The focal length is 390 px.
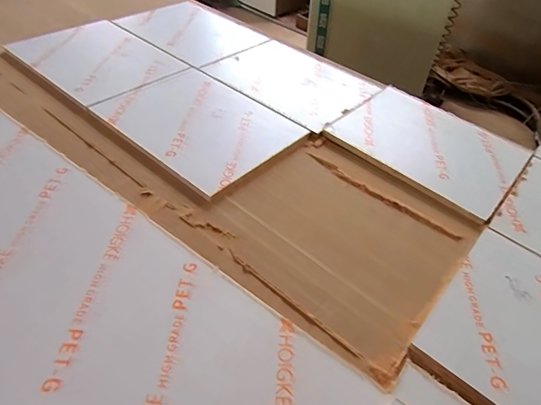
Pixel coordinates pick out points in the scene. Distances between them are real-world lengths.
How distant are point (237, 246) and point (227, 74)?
2.174ft

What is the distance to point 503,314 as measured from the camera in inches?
25.81

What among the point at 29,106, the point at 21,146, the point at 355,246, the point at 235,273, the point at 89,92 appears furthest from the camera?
the point at 89,92

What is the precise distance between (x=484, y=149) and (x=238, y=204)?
2.152ft

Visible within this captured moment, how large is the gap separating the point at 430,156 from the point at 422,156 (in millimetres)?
19

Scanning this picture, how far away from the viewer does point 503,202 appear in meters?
0.857

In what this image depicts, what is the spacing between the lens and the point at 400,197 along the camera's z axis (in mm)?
890

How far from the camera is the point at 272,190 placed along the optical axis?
89.0 centimetres

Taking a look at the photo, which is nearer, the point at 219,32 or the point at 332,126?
the point at 332,126

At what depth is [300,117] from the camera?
1077 mm

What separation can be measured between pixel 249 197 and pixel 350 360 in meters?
0.404

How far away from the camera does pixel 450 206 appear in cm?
85.8

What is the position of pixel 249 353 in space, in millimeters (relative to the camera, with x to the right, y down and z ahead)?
(-32, 232, 606)

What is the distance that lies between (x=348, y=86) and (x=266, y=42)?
371 millimetres

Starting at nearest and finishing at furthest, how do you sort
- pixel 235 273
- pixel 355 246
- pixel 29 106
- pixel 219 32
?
pixel 235 273 → pixel 355 246 → pixel 29 106 → pixel 219 32

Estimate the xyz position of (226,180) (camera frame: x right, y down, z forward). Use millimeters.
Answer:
(-96, -48, 877)

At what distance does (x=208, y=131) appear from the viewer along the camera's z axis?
3.389 ft

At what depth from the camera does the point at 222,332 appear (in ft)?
2.058

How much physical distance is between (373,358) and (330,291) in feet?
0.447

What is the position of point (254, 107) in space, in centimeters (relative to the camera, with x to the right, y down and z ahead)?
(-4.4, -26.0, 108.2)

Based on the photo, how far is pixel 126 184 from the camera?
88.8 centimetres

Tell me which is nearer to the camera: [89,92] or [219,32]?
[89,92]
